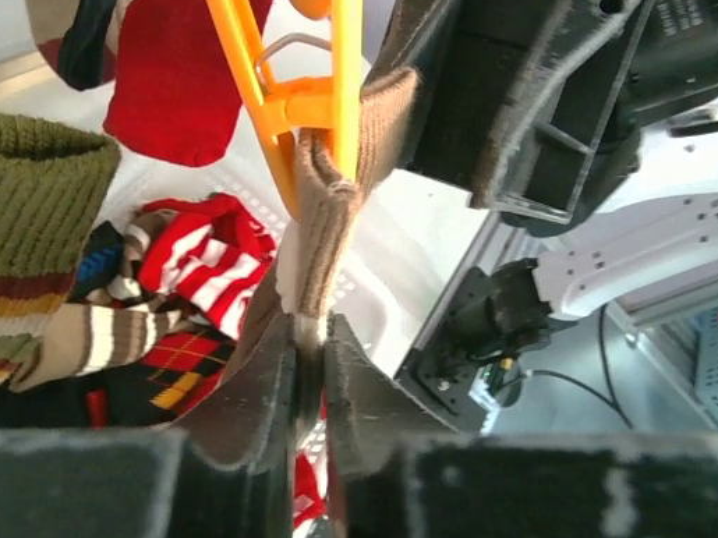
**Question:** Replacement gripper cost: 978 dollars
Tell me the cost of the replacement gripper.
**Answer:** 978 dollars

**Question:** Depth estimate for the point at (615, 240), please. (Unit: centimeters)
**Answer:** 55.2 centimeters.

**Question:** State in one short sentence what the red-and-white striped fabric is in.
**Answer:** It is in a white container with other fabric items.

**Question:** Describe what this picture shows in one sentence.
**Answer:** A wrist camera view shows a gripper holding a brown piece of fabric with an orange clip on it, above a white container of colorful knitted or striped fabric items, with robotic equipment at the right.

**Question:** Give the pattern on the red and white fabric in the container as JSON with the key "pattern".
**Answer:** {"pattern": "stripes"}

**Question:** the orange clip @ (311, 105) further than 20 centimeters from cam
**Answer:** No.

**Question:** distance camera the point at (180, 202)
(Unit: centimeters)
**Answer:** 49.0 centimeters.

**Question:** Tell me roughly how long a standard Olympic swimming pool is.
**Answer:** 50 meters

